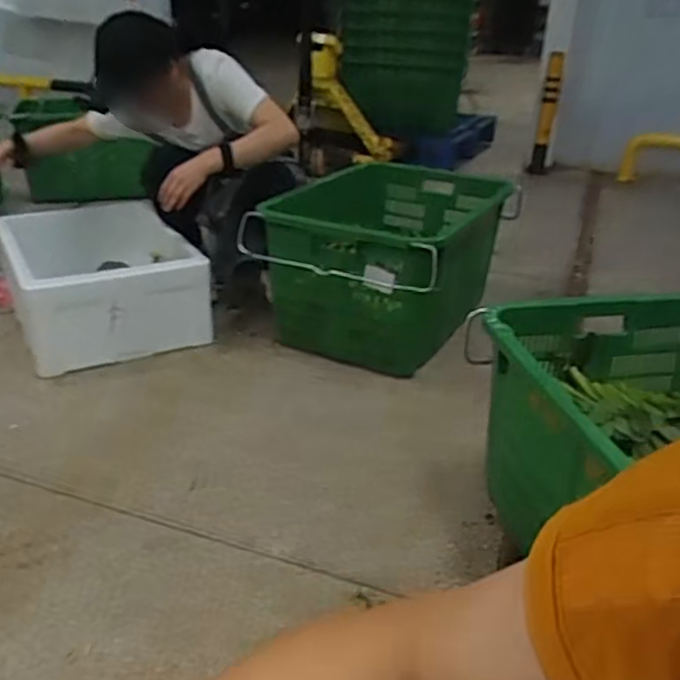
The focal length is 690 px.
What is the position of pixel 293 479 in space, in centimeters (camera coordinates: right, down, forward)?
(-8.7, 26.1, 129.0)

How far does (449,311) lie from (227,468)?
2.245 feet

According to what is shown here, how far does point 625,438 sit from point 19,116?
2.40m

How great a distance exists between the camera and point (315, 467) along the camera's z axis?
1325mm

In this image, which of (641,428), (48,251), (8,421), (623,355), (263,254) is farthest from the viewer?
(48,251)

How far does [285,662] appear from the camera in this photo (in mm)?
359

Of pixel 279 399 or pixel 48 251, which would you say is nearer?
pixel 279 399

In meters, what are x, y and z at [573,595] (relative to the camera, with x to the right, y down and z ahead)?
(0.090, 0.099, 0.268)

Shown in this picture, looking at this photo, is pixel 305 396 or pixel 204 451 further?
pixel 305 396

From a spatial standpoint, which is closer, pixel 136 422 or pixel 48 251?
pixel 136 422

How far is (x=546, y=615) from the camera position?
28.0cm

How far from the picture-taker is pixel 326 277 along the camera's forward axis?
59.64 inches

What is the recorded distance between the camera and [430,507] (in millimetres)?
1244

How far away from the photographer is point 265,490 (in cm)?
126.4

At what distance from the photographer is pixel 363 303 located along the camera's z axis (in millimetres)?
1572

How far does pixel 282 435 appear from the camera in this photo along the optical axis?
1.41 meters

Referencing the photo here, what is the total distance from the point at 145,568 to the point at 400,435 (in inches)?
22.76

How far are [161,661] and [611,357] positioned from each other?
87.9 centimetres

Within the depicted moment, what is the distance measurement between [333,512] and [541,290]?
4.423 feet

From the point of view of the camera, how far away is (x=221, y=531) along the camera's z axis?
3.835 feet

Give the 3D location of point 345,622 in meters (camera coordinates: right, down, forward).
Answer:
(0.003, 0.153, 0.376)

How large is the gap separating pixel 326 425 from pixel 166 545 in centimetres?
43.7

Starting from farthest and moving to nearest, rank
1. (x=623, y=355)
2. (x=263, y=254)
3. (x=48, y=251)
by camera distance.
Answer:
(x=48, y=251)
(x=263, y=254)
(x=623, y=355)
